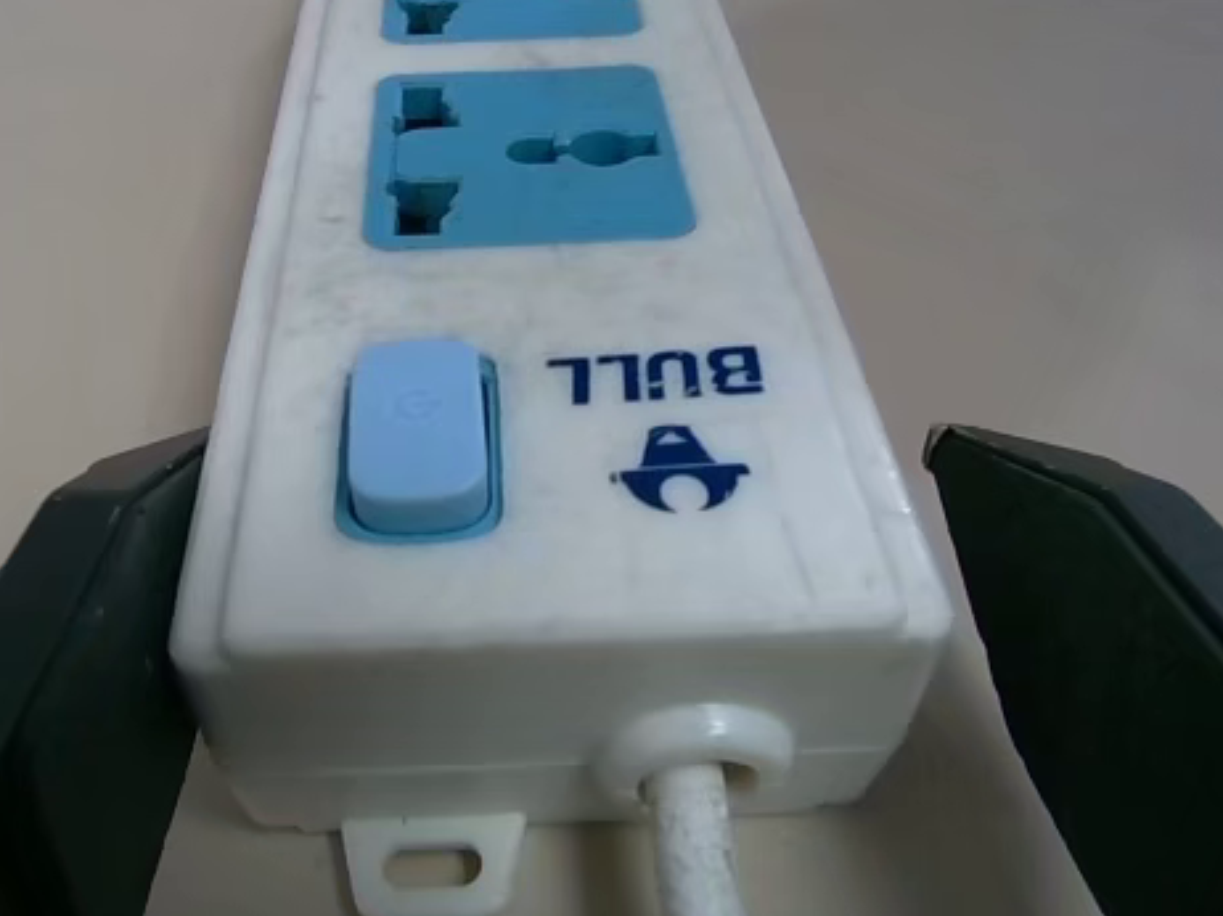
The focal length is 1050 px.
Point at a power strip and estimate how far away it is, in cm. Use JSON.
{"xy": [557, 530], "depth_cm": 7.6}
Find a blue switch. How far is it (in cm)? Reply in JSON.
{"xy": [416, 451], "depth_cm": 7.6}
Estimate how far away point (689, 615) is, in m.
0.071
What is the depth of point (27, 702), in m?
0.060
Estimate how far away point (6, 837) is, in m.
0.060
